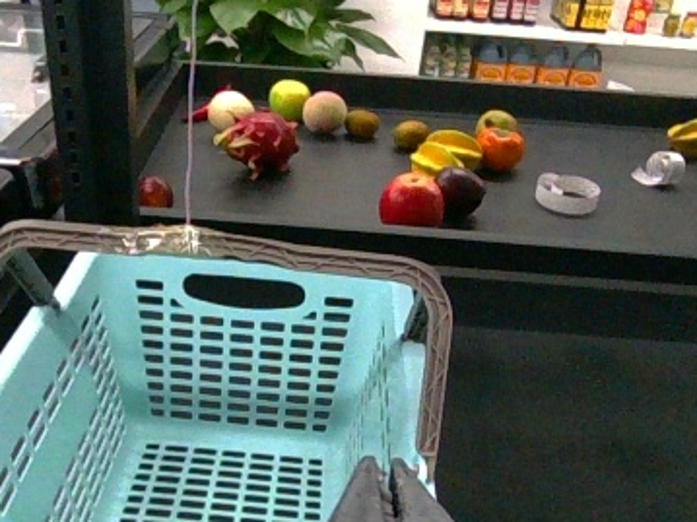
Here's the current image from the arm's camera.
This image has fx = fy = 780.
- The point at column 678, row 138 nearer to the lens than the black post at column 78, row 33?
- no
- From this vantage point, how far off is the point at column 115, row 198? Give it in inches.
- 37.9 inches
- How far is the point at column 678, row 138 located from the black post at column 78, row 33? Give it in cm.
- 121.1 centimetres
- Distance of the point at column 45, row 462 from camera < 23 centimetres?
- no
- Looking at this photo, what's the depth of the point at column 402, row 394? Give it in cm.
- 52.9 centimetres
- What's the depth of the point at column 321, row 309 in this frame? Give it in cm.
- 69.0 centimetres
